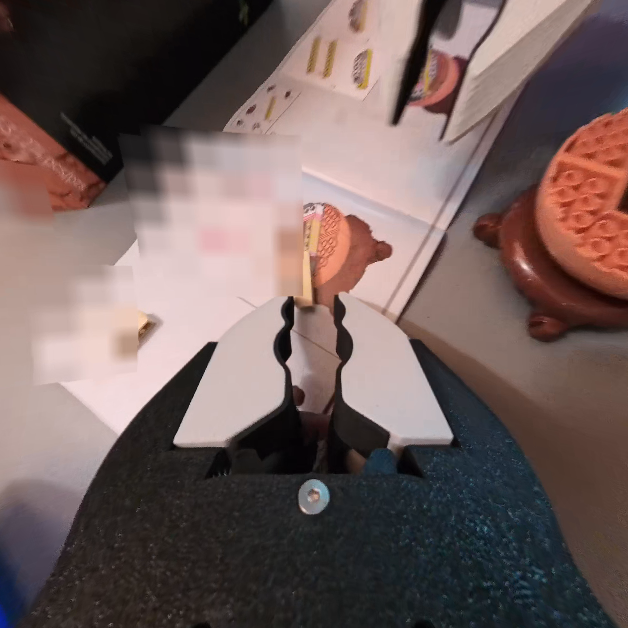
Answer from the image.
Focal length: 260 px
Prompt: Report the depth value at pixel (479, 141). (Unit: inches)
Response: Approximately 6.8 in.

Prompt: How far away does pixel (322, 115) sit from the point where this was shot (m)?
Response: Approximately 0.196 m.

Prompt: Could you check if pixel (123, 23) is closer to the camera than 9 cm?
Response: No.

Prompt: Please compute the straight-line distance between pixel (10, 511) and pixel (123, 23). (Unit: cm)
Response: Approximately 29.0 cm.

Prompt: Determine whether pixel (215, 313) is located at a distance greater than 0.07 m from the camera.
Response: Yes.

